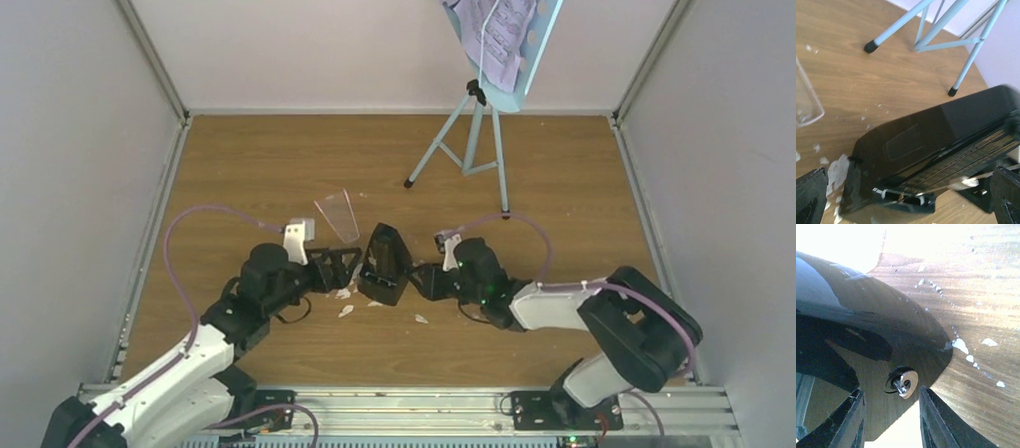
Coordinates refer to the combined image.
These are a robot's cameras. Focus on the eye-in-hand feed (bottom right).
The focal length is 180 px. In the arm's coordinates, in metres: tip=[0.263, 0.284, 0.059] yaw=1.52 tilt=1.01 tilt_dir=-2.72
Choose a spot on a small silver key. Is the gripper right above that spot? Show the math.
Small silver key: pixel (903, 383)
Going straight down, the gripper lands at: (907, 400)
Offset right in the picture ≈ 0.001 m
Offset up in the picture ≈ 0.009 m
Picture right, in the arm's axes = (cos(yaw), sin(yaw)) = (cos(1.52), sin(1.52)) = (0.051, 0.999)
Picture up, in the arm's axes = (-sin(yaw), cos(yaw)) = (-0.999, 0.051)
Move = offset right * picture right + offset up * picture up = 0.001 * (0.051, 0.999) + 0.009 * (-0.999, 0.051) = (-0.009, 0.001) m
Target = tip + move = (0.263, 0.284) + (-0.009, 0.001) = (0.254, 0.285) m
Distance to move = sqrt((-0.009)^2 + 0.001^2) = 0.009 m
Lined up (within 0.02 m)? 0.009 < 0.02, so yes
